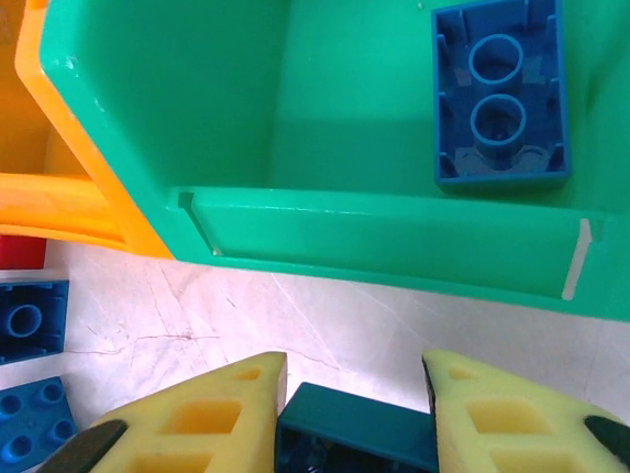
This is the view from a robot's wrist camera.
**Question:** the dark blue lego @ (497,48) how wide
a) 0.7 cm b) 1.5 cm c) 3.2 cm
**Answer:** c)

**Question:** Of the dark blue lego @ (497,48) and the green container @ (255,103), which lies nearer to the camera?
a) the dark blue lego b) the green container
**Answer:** a)

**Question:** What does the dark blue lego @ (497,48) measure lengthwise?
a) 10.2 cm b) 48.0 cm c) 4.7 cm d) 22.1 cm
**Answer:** c)

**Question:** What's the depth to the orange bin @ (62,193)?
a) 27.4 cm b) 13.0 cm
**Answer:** b)

